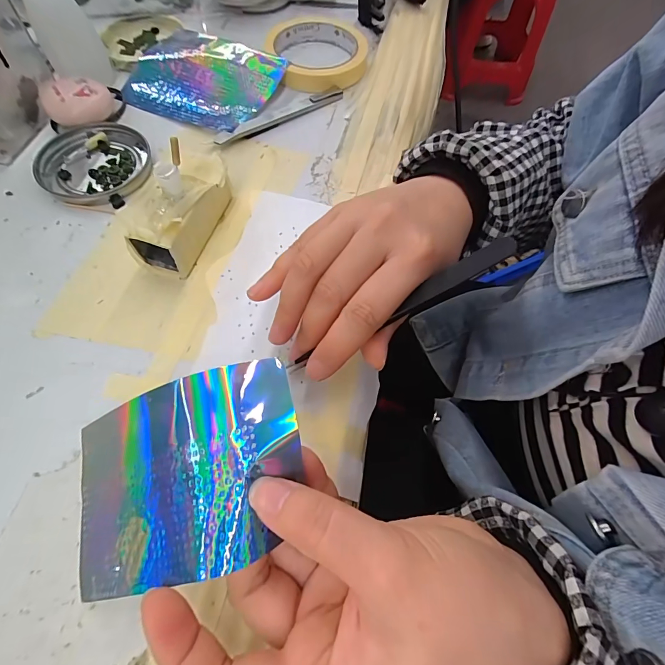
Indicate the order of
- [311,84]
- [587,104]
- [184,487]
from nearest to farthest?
[184,487], [587,104], [311,84]

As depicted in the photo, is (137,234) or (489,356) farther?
(489,356)

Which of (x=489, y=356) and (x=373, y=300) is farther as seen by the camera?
(x=489, y=356)

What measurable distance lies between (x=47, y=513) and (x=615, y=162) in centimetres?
34.3

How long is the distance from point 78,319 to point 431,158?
9.79 inches

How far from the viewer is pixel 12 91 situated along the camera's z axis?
27.1 cm

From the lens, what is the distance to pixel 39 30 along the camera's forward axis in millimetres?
286

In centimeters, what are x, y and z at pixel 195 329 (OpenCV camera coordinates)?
(-8.4, -0.2, 22.2)

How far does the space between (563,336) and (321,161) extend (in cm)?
22.0

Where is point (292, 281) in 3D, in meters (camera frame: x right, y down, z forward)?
(-0.020, -0.026, 0.183)

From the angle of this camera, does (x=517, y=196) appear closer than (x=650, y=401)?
No

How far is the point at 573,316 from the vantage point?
21.1 cm

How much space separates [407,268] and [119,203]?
220mm

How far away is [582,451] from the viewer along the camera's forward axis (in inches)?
7.73

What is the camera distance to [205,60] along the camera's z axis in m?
0.33

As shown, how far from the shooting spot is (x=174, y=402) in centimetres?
15.6

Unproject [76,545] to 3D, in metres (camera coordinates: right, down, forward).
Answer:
(-0.121, 0.101, 0.172)

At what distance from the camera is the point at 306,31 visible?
357 millimetres

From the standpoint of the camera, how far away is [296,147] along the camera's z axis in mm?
299

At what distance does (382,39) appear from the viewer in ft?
1.19

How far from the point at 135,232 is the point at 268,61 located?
0.23 metres

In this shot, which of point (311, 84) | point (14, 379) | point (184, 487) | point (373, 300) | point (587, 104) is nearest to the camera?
point (184, 487)

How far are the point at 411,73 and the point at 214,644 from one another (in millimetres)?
434
